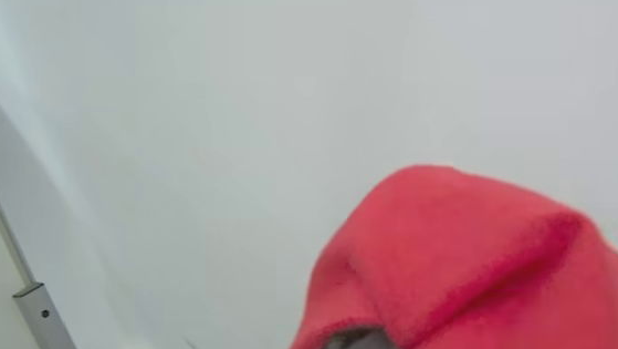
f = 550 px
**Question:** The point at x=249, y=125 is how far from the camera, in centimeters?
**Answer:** 77.0 centimeters

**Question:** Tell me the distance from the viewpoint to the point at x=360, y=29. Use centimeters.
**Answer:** 64.4 centimeters

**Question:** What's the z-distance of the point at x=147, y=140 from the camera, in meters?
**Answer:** 0.877 meters

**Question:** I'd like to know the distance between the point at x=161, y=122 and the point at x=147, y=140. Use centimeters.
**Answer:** 4.5 centimeters

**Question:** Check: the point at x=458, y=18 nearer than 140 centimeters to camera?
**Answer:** Yep

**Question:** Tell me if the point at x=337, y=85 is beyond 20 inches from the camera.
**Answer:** Yep

